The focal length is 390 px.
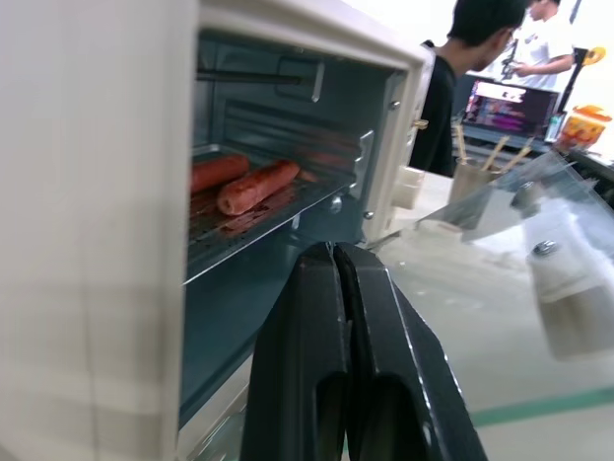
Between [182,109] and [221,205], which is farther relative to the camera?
[221,205]

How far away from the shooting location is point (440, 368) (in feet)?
0.205

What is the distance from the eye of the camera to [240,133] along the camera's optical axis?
432 millimetres

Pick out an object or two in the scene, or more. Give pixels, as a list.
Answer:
- silver ridged sausage tray [236, 224]

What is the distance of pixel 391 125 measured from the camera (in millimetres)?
306

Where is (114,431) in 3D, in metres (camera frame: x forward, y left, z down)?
(0.128, 0.064, 0.067)

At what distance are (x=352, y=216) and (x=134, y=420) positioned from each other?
284 millimetres

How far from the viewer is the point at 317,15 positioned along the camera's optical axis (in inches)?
5.29

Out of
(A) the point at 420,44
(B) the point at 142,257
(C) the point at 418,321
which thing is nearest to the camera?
(C) the point at 418,321

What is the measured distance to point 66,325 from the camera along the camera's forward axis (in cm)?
11.6

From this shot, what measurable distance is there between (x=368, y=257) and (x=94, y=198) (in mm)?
68

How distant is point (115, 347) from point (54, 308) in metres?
0.024

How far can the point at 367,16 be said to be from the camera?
0.550 feet

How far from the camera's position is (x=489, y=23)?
0.921 meters

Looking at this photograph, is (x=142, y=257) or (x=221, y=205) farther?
(x=221, y=205)

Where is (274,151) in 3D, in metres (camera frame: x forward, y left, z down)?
(0.429, 0.036, -0.087)

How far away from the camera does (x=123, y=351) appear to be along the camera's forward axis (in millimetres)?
110

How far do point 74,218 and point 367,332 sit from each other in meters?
0.080
